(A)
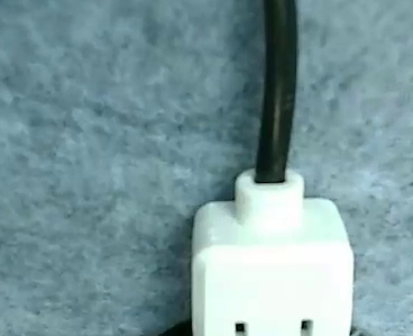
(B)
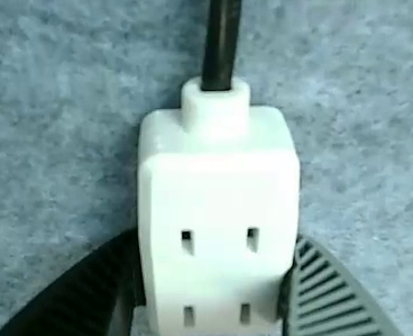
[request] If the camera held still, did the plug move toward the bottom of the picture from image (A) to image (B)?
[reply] No.
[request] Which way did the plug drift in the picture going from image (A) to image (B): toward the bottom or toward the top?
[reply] Toward the top.
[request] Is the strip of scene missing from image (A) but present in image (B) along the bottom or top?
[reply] Bottom.
